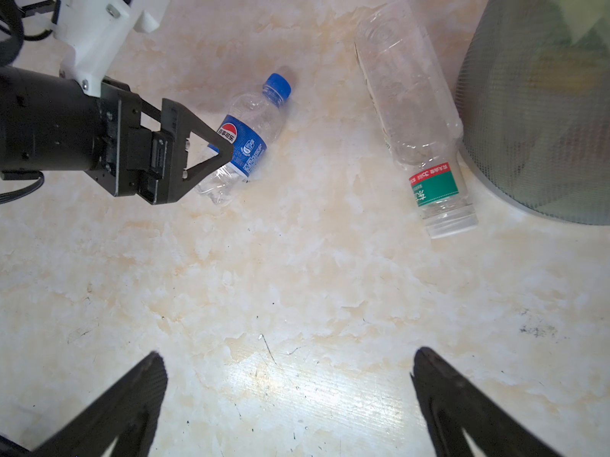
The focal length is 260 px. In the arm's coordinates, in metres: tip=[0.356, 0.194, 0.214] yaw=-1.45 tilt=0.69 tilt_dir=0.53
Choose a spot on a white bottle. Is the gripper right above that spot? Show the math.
White bottle: pixel (397, 58)
Going straight down, the gripper lands at: (342, 293)
Gap right in the picture ≈ 0.064 m
Gap up in the picture ≈ 0.203 m
Picture right, in the arm's axes = (cos(yaw), sin(yaw)) = (cos(-1.45), sin(-1.45)) = (0.121, -0.993)
Picture up, in the arm's axes = (-sin(yaw), cos(yaw)) = (0.993, 0.121)
Move = gap right × picture right + gap up × picture up = 0.064 × (0.121, -0.993) + 0.203 × (0.993, 0.121) = (0.209, -0.039) m
New position = tip + move = (0.356, 0.194) + (0.209, -0.039) = (0.565, 0.155) m
Distance to move = √(0.209² + (-0.039)²) = 0.213 m
Lined up (within 0.02 m)? 0.213 ≥ 0.02, so no
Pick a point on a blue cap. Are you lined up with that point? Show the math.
Blue cap: pixel (277, 83)
Going straight down, the gripper lands at: (342, 293)
Gap right in the picture ≈ -0.061 m
Gap up in the picture ≈ 0.225 m
Picture right, in the arm's axes = (cos(yaw), sin(yaw)) = (cos(-1.45), sin(-1.45)) = (0.121, -0.993)
Picture up, in the arm's axes = (-sin(yaw), cos(yaw)) = (0.993, 0.121)
Move = gap right × picture right + gap up × picture up = -0.061 × (0.121, -0.993) + 0.225 × (0.993, 0.121) = (0.216, 0.088) m
New position = tip + move = (0.356, 0.194) + (0.216, 0.088) = (0.572, 0.282) m
Distance to move = √(0.216² + 0.088²) = 0.233 m
Lined up (within 0.02 m)? 0.233 ≥ 0.02, so no
